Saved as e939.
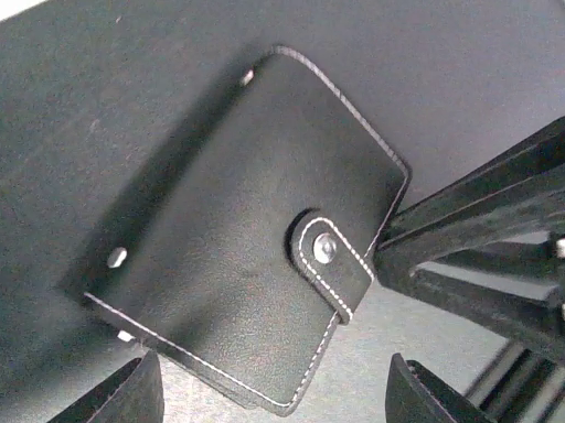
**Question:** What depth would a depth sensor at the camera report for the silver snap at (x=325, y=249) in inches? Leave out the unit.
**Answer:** 5.8

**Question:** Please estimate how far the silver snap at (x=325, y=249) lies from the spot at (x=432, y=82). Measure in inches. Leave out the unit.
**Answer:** 4.5

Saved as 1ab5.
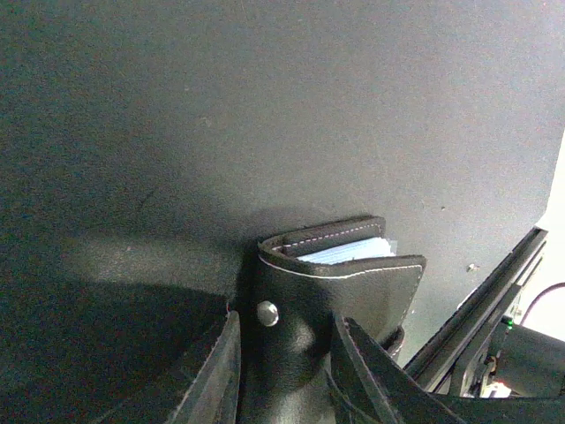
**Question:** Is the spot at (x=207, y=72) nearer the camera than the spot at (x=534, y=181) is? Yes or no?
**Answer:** yes

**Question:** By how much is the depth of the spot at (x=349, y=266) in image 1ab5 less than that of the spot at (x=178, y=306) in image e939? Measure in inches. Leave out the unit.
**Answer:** 1.0

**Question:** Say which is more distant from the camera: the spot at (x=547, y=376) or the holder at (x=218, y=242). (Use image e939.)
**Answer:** spot at (x=547, y=376)

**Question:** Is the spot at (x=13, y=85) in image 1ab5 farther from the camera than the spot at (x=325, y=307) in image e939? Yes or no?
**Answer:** no

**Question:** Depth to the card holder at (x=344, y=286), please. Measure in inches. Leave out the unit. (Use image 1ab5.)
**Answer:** 3.6

